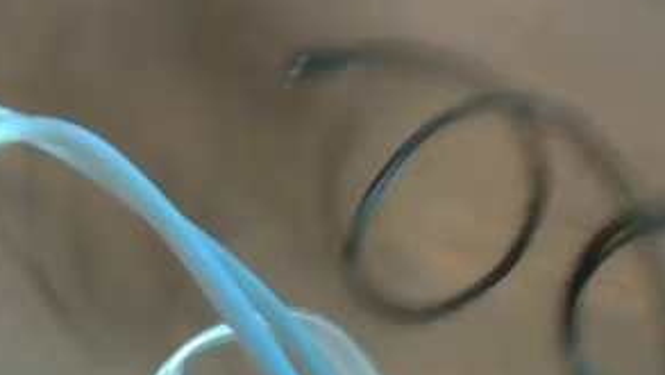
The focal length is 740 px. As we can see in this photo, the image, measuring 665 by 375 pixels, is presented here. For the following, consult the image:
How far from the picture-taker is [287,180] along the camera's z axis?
32.8cm

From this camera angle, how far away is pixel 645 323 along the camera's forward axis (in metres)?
0.376

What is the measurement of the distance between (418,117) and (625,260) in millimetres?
135

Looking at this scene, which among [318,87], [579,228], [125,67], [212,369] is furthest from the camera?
[579,228]

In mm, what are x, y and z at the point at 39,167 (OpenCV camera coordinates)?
(-114, -7, 293)

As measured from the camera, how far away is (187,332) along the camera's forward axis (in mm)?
295

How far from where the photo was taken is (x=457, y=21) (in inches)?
15.10

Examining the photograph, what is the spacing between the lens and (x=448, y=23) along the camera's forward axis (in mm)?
381

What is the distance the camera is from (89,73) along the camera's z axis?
0.310 meters

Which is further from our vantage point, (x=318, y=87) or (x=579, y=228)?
(x=579, y=228)

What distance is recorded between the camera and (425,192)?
0.351 m

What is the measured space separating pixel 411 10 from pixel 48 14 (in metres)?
0.169

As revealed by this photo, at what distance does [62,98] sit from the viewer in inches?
11.95

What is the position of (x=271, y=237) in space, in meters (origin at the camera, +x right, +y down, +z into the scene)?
(-0.026, 0.022, 0.318)

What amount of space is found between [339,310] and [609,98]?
200mm

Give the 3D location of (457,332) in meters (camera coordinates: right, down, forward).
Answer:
(0.058, 0.068, 0.337)

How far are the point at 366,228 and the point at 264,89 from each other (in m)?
0.077

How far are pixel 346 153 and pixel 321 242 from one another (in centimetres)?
4.4

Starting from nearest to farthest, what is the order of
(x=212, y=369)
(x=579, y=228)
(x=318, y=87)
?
(x=212, y=369), (x=318, y=87), (x=579, y=228)

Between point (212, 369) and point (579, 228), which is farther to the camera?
point (579, 228)

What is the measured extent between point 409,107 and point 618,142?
0.415 feet

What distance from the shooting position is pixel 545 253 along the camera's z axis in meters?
0.366

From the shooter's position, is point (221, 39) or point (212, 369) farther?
point (221, 39)
